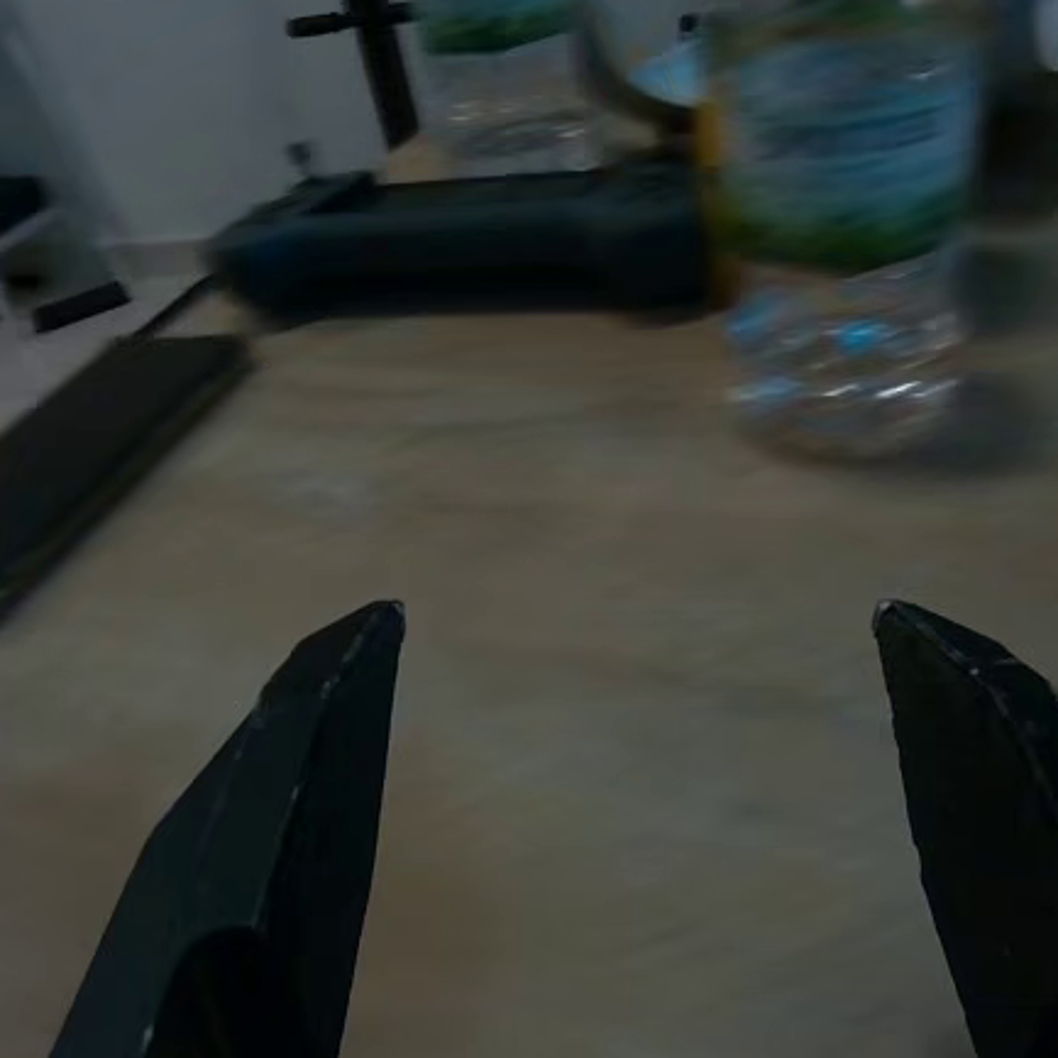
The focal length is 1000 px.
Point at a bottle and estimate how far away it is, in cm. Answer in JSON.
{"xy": [841, 72], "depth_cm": 21.7}
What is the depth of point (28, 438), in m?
0.35
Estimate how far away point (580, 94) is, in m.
0.44
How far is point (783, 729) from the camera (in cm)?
20.6
